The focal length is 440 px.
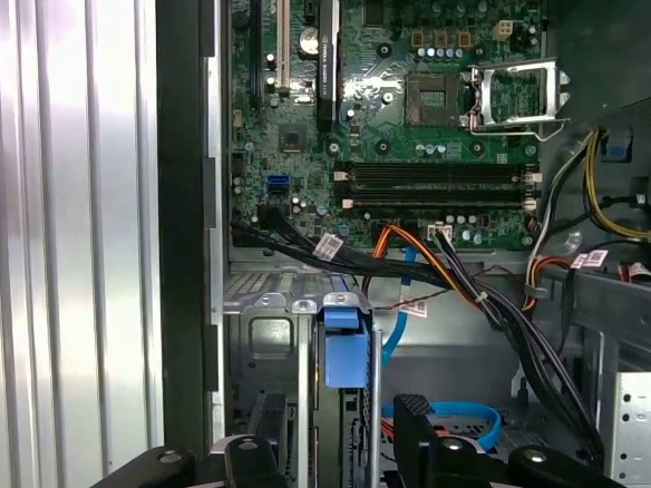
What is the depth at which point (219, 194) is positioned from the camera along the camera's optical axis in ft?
0.656

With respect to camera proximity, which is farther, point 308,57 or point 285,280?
point 308,57

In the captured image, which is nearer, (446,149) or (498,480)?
(498,480)

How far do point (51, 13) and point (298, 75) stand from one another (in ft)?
0.687

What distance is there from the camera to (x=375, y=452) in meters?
0.228

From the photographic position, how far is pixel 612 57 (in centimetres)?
28.1

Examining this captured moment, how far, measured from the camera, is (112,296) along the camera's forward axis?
0.366 meters

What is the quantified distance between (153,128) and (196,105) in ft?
0.616

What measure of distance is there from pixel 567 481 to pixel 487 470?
0.018 m

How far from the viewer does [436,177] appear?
34.8 cm

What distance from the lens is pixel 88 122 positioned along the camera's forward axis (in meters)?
0.355

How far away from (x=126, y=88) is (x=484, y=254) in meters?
0.323

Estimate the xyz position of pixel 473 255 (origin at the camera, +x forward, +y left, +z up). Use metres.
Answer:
(0.366, -0.121, -0.010)

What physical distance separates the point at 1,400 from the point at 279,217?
0.300 m

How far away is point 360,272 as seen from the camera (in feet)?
0.976

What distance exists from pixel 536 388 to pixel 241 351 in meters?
0.223

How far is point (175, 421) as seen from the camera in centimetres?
19.9

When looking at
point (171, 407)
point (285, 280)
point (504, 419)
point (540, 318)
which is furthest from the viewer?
point (504, 419)

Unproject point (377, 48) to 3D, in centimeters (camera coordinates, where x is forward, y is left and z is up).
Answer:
(34.5, -4.0, 15.3)

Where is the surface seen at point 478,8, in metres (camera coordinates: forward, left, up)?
(0.340, -0.118, 0.181)

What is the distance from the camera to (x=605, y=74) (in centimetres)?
28.8

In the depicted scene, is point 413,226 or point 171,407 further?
point 413,226

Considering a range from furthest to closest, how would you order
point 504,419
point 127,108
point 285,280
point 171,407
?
1. point 504,419
2. point 127,108
3. point 285,280
4. point 171,407
